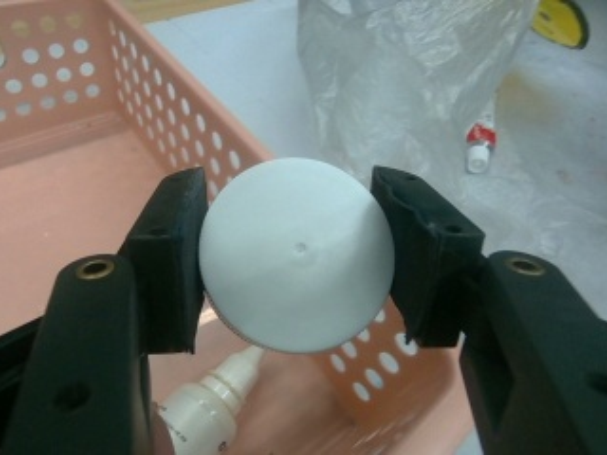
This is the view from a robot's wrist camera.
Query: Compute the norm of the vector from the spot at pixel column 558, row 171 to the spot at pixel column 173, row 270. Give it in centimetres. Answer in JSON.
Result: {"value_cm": 34.7}
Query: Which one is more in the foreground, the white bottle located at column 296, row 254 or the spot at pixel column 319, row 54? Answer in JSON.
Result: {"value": "white bottle located at column 296, row 254"}
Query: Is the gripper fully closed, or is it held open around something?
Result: Held open around something
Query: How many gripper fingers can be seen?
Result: Two
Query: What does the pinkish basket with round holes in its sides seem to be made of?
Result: It seems to be made of plastic.
